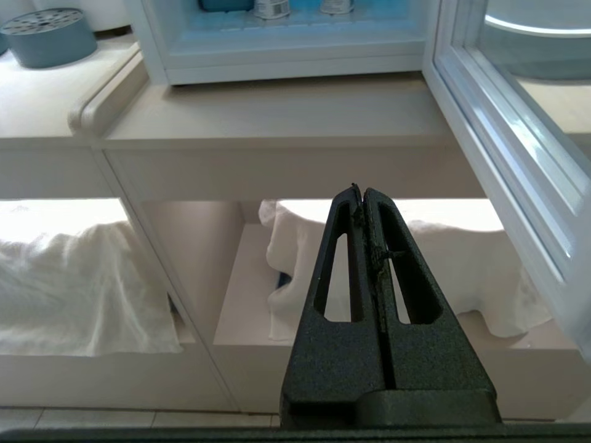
### The point at (386,69) and the fridge at (297,61): distance? A rough figure will do. Tell me briefly.
Somewhere around 0.11 meters.

### Which is nearer to us in this shot, the point at (188,376) or the point at (338,64)? Tell me briefly.
The point at (338,64), by the look of it.

### From where this photo was taken, how far away is the point at (412,177)? A rough figure will do. Tell me briefly.
0.46 meters or so.

### Determine whether the point at (345,77) or the point at (291,148) is closer to the camera. Answer in a sentence.
The point at (291,148) is closest.

### Work out how far the fridge at (297,61) is from the camera's viewpoint. A rough figure will do. Answer in a sentence.
It's about 0.50 meters away.

### Estimate the camera's range to the point at (185,154). A rough figure will do. Tell me briefly.
Depth: 0.48 meters.

### What is the depth value of the point at (386,69)? A rough figure will do. Answer in a sentence.
The point at (386,69) sits about 0.50 meters away.

### How far off is the point at (345,77) from the point at (412,177)? A rough figure will do. Tell me briefly.
roughly 0.17 meters

